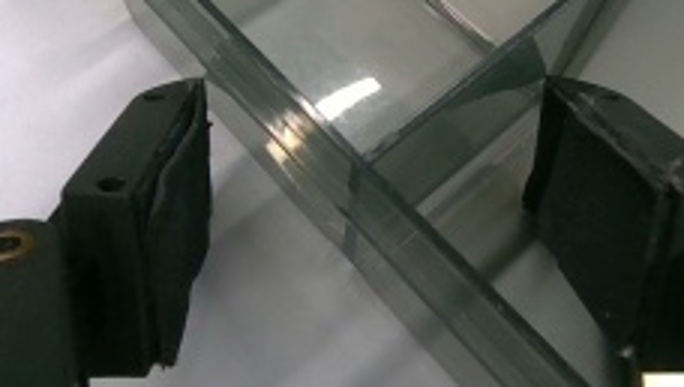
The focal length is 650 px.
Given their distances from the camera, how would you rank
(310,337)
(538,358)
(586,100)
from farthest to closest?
(310,337) > (586,100) > (538,358)

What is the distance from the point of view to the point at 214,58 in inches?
3.17

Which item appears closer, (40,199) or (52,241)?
(52,241)

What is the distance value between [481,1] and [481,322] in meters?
0.07

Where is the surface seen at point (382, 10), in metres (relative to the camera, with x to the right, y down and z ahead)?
(0.008, -0.036, 0.124)

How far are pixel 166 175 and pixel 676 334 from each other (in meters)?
0.06

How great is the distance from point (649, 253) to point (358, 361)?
0.157ft

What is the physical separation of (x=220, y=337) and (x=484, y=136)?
0.05 m

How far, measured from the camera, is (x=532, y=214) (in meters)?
0.10

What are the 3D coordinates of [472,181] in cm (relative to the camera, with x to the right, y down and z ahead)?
(2.2, -0.2, 11.1)

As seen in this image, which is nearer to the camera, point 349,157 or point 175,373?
point 349,157

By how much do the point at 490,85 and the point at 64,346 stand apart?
0.05 meters

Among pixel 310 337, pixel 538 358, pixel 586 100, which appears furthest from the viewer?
pixel 310 337

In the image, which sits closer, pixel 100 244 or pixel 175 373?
pixel 100 244

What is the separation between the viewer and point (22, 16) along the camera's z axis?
122 mm

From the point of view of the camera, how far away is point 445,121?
0.08 m

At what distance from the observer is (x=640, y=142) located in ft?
0.24

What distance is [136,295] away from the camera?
0.219 ft

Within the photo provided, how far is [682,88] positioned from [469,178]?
0.116 ft

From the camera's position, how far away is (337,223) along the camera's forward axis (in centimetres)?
10.1

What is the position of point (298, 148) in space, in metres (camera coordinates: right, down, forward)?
(-0.005, -0.006, 0.078)

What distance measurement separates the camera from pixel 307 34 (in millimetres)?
121

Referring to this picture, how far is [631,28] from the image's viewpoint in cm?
9.0
